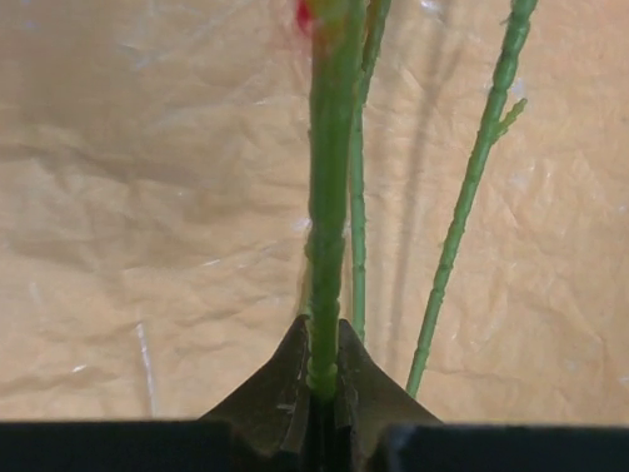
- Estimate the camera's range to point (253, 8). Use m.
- About 0.159 m.
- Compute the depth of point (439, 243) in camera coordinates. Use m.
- About 0.208 m.
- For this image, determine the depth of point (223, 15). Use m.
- About 0.158 m.
